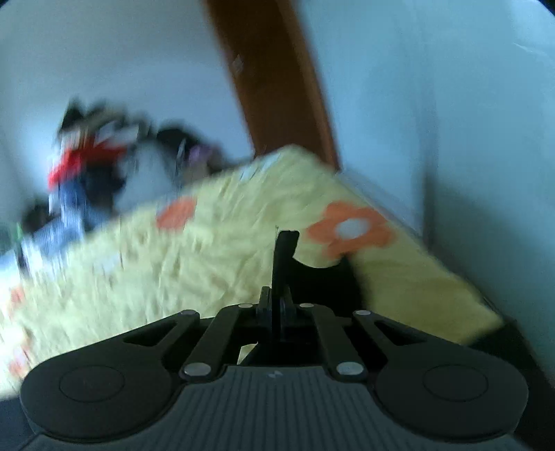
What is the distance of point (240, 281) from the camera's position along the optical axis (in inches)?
9.81

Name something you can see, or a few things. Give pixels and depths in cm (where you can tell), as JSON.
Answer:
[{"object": "black pants", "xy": [283, 257]}, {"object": "sheet", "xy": [173, 264], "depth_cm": 31.1}]

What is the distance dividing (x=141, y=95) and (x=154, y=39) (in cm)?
52.2

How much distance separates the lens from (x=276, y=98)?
1.952 meters

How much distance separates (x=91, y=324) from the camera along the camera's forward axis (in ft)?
0.858

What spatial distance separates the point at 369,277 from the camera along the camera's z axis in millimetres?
202

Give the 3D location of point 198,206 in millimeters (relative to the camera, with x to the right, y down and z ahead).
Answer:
(-131, -45, 428)

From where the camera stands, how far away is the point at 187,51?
1.655 m

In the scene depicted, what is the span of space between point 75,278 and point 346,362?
52.2 centimetres

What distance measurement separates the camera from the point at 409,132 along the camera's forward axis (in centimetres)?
63.9

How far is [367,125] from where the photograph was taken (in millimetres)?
880

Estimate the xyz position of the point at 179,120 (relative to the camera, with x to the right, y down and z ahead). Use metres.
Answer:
(-0.815, -0.944, 1.934)

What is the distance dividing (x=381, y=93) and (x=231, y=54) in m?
1.570

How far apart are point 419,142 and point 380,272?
0.586 meters

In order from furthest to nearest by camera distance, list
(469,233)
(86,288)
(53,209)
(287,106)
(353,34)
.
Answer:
(287,106)
(53,209)
(353,34)
(469,233)
(86,288)

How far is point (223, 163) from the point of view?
211.7cm

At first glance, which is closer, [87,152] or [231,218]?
[231,218]

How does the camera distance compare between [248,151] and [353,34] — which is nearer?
[353,34]
